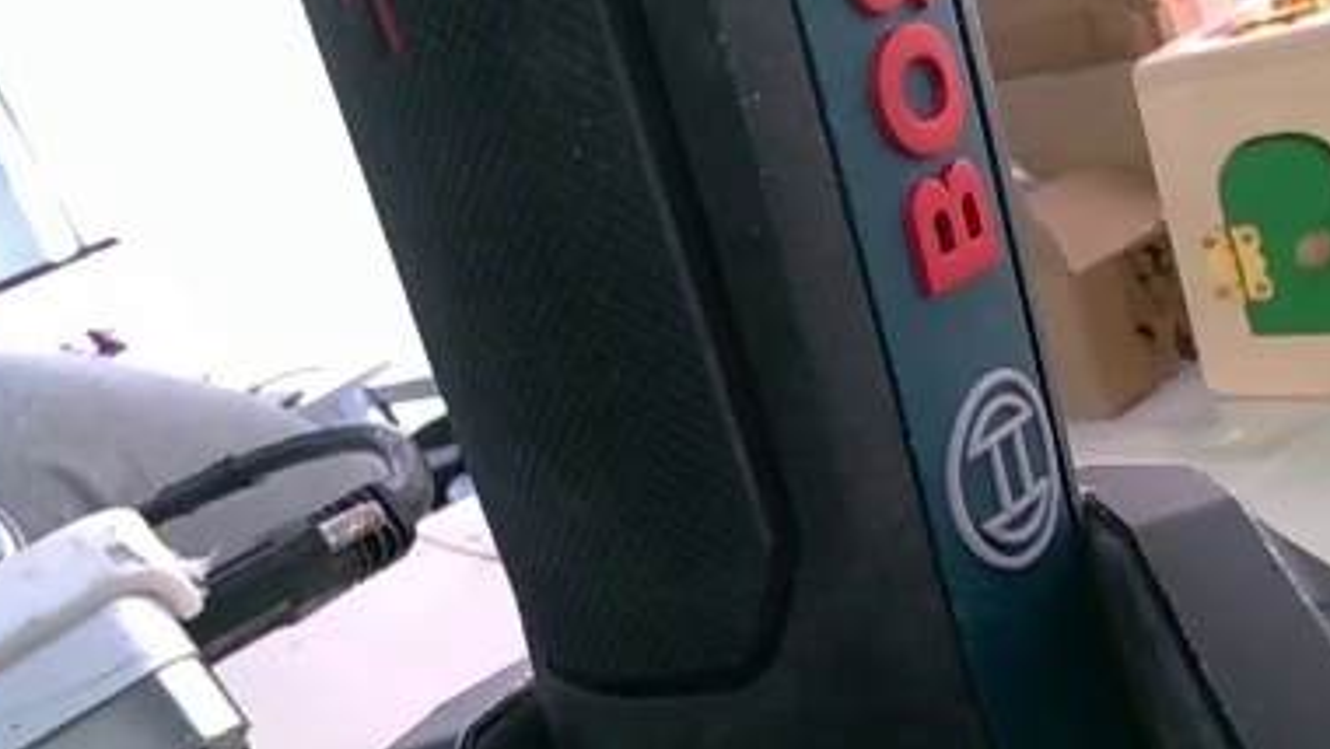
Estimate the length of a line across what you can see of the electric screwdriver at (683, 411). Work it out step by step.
Physical size ~ 3.1 cm
Edges: (477, 484), (1025, 291)
Size in the image = sqrt((1025 - 477)**2 + (484 - 291)**2) = 581 px
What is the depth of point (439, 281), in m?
0.069
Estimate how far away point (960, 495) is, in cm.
7.0
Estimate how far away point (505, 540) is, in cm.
7.6
